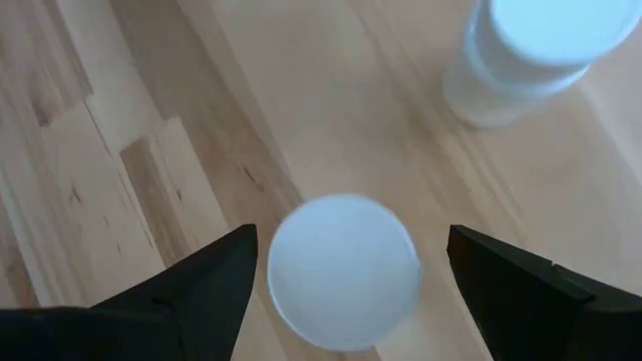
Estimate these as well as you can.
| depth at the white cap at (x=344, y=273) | 8.6 cm |
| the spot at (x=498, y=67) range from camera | 9.5 cm |
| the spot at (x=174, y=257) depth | 17.8 cm |
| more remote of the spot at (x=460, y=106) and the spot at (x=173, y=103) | The spot at (x=173, y=103) |
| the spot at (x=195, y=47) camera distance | 18.2 cm |
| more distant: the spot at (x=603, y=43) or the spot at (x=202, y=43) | The spot at (x=202, y=43) |
